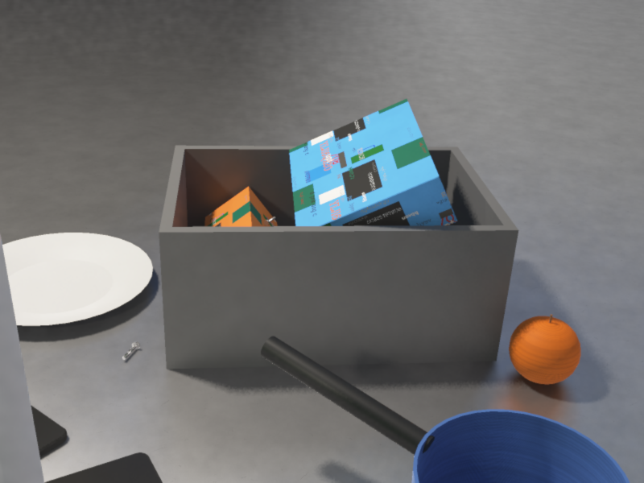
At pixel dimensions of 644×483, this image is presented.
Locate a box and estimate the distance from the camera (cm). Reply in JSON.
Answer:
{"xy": [369, 175], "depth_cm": 88.3}

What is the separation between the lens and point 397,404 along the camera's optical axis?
2.776 ft

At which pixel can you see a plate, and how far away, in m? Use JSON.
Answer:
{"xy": [72, 276], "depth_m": 1.053}

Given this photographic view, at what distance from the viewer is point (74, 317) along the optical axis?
941 mm

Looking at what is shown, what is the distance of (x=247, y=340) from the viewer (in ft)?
2.883

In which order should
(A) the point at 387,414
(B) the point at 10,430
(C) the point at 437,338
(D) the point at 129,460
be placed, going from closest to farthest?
1. (B) the point at 10,430
2. (A) the point at 387,414
3. (D) the point at 129,460
4. (C) the point at 437,338

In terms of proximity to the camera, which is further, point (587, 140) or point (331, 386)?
point (587, 140)

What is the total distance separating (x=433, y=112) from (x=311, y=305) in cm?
103.1

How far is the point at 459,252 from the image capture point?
0.855 m

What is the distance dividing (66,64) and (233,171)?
1173 millimetres

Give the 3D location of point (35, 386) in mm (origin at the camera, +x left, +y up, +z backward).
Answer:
(306, -155, -847)

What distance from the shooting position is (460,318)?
0.894 metres

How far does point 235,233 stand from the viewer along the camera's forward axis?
0.818 metres

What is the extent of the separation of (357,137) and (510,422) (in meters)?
0.414

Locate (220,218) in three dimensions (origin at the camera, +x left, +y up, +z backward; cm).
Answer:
(13.1, 2.9, -101.8)

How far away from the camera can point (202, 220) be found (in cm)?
107.9

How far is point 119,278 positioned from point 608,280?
2.211 feet

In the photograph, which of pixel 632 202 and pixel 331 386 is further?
pixel 632 202

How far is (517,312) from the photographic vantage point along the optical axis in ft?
3.365
